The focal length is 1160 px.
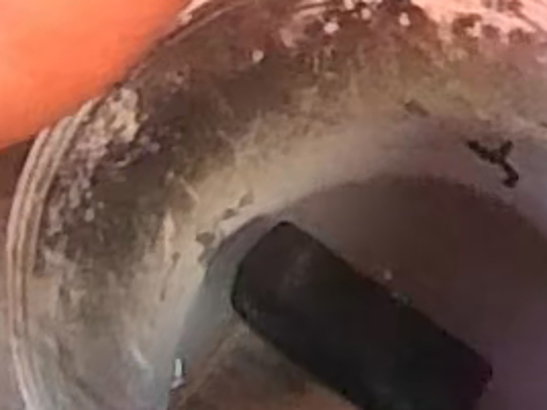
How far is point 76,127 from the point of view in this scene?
50.6cm

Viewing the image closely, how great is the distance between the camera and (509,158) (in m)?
0.640

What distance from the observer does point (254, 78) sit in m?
0.589

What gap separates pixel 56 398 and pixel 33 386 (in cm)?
2.7

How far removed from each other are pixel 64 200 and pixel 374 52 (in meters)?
0.173

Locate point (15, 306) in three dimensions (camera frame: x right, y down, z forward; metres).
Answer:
(-0.095, 0.038, 0.458)

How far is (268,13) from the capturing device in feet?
1.792

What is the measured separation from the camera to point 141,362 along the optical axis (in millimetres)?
621

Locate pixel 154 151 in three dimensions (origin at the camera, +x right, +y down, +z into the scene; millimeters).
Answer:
(-55, -25, 565)

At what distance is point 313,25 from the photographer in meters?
0.562

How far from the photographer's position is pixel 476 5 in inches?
21.26

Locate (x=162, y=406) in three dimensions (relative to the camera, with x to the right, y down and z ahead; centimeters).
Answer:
(-5.8, 10.8, 63.9)

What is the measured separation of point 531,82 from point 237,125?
153mm

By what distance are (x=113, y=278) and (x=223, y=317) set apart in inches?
4.44

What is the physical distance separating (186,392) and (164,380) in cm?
2.0

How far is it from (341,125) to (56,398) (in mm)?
239

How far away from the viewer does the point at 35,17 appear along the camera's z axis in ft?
1.112

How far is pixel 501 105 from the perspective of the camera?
0.607m
